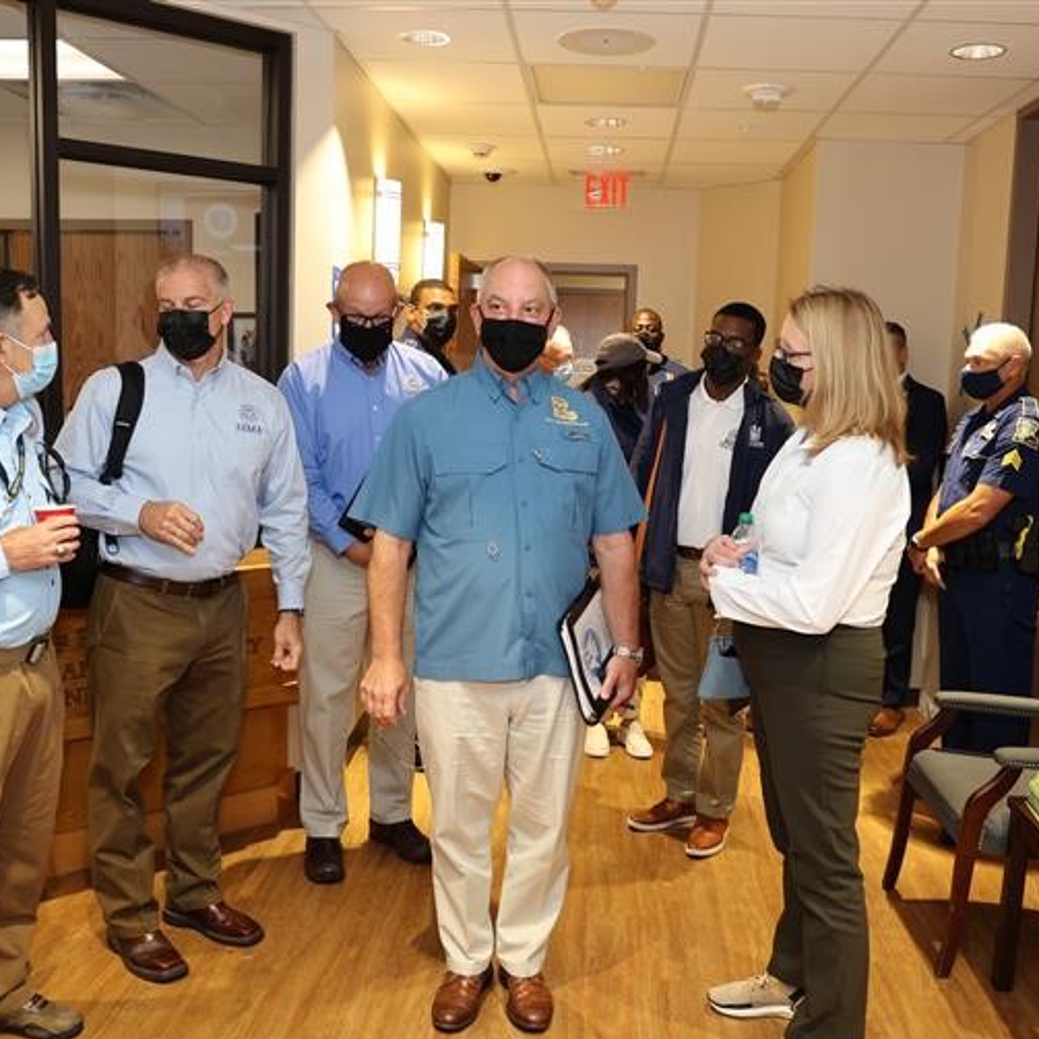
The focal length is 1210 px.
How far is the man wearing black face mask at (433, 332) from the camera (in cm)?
457.0
